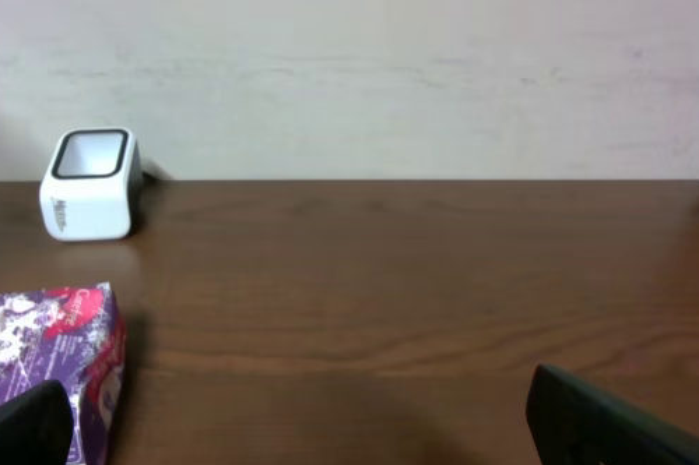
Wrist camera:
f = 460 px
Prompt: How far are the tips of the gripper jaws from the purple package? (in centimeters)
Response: 24.6

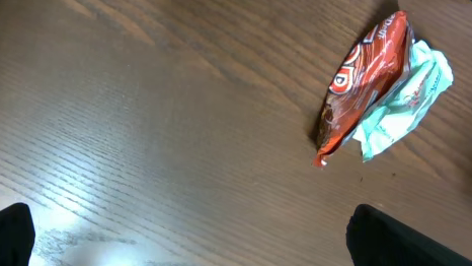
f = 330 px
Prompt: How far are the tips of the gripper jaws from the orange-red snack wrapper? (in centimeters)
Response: 28.7

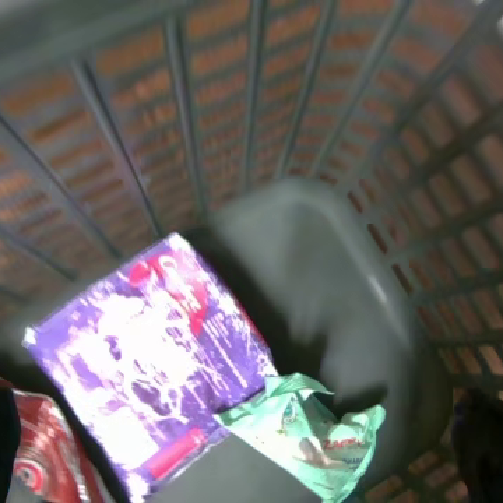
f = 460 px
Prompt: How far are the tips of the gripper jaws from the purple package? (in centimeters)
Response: 19.3

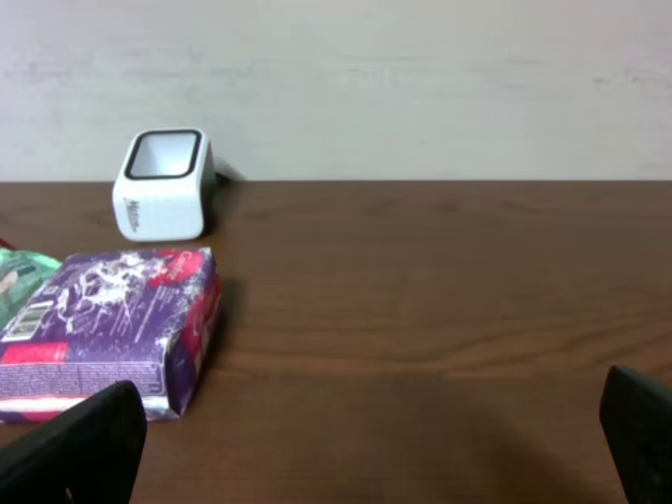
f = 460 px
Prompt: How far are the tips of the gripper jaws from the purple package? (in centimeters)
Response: 24.2

